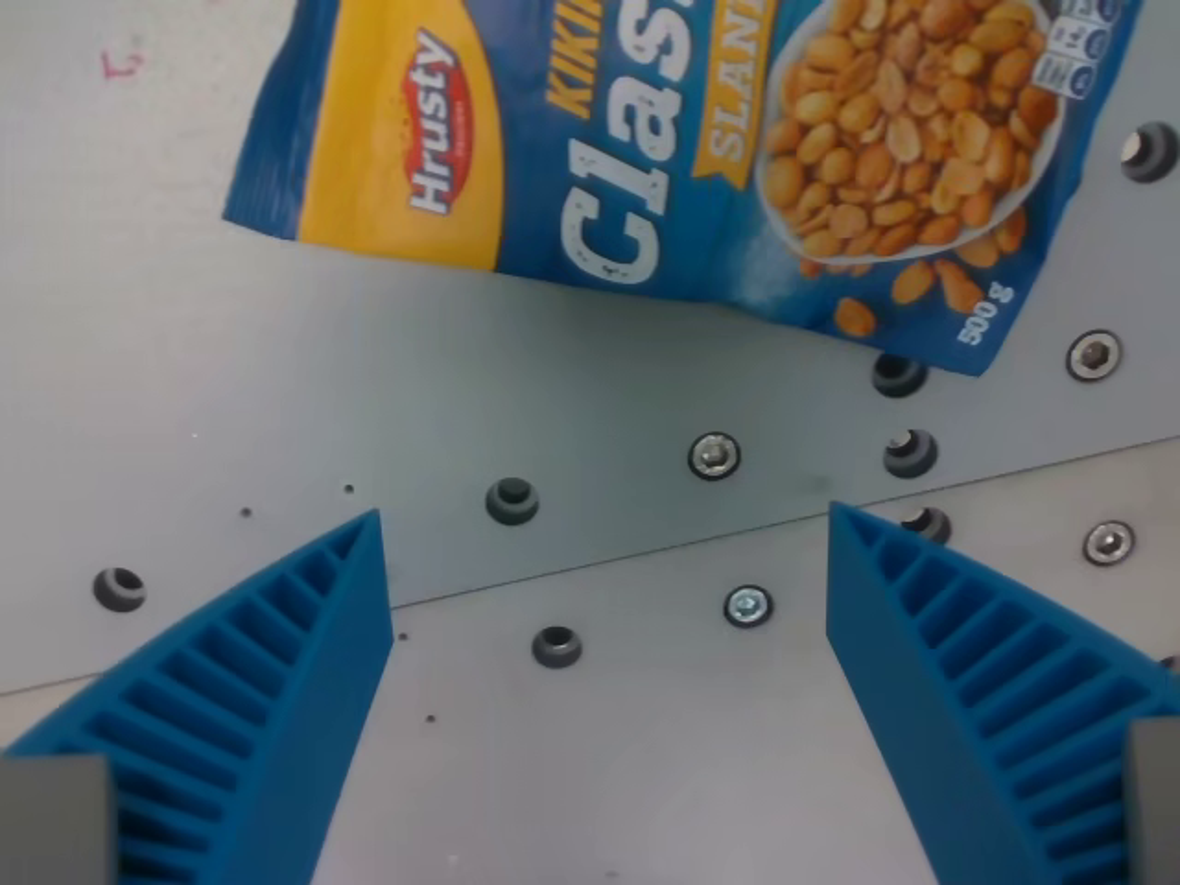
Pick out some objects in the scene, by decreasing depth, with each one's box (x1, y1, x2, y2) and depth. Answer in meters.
- metal hex screw: [725, 584, 774, 629]; 0.383 m
- metal hex screw: [1082, 522, 1136, 566]; 0.376 m
- metal hex screw: [688, 431, 741, 481]; 0.362 m
- metal hex screw: [1068, 330, 1121, 382]; 0.352 m
- blue peanut snack bag: [225, 0, 1139, 374]; 0.304 m

